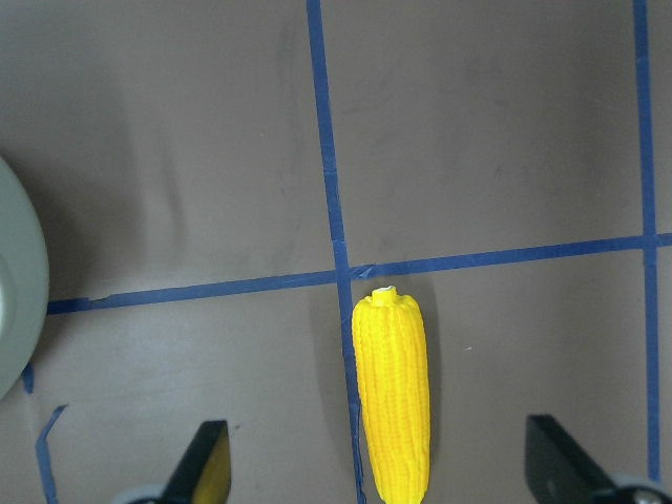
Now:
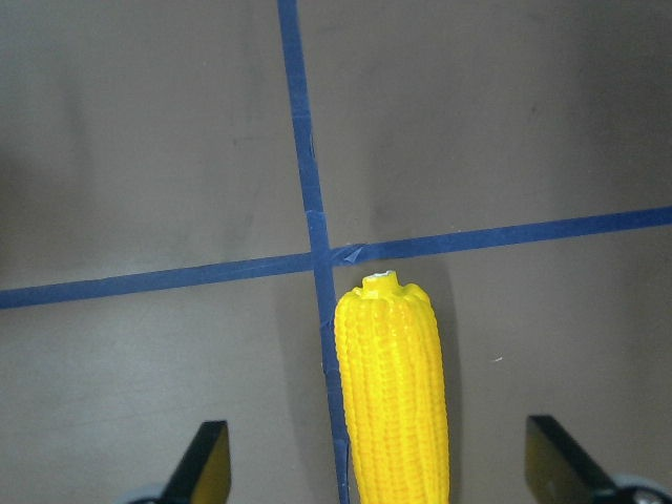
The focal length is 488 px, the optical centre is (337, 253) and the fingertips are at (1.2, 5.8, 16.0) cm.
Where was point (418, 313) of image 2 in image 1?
[410, 316]
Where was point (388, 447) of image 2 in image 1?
[388, 407]
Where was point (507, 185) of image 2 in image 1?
[477, 223]
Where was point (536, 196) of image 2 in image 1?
[498, 232]
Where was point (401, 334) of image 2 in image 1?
[398, 331]
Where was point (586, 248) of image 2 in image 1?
[533, 270]
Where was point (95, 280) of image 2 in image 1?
[181, 288]
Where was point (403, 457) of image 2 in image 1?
[398, 414]
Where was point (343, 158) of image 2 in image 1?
[360, 203]
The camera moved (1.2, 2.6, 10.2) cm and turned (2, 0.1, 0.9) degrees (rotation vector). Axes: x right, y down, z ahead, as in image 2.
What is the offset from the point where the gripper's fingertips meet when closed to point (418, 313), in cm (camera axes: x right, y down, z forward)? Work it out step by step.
Same point in image 1: (410, 316)
Lens distortion: small, but there's too little parallax to triangulate reliably
Estimated depth ≈ 22.5 cm
Right of the camera = (x - centre x) · depth / focal length = (418 - 337) · 22.5 / 488 = 3.7 cm
Down from the camera = (y - centre y) · depth / focal length = (313 - 253) · 22.5 / 488 = 2.8 cm
From the fingertips = (right, down, depth) - fingertips = (3.7, 2.8, 22.5) - (1.2, 5.8, 16.0) = (2.5, -3.0, 6.5) cm
Between the fingers? no
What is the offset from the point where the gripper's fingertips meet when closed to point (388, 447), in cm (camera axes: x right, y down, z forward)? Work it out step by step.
Same point in image 1: (388, 407)
Lens distortion: small
Corrected for the turn = (388, 407) rotated by (-2, -0.1, -0.9) degrees = (390, 425)
Parallax in y = 425 - 447 = -22 px
Pixels from centre = 425 - 253 = 172 px
Depth = (focal length · move down - pixels from centre · move ahead) / parallax = (488 · 2.6 - 172 · 10.2) / (-22) = (1268.8 - 1754.4) / (-22) = -485.6 / (-22) = 22.1 cm
Right of the camera = (x - centre x) · depth / focal length = (388 - 337) · 22.1 / 488 = 2.3 cm
Down from the camera = (y - centre y) · depth / focal length = (447 - 253) · 22.1 / 488 = 8.8 cm
From the fingertips = (right, down, depth) - fingertips = (2.3, 8.8, 22.1) - (1.2, 5.8, 16.0) = (1.1, 3.0, 6.1) cm
Between the fingers? no
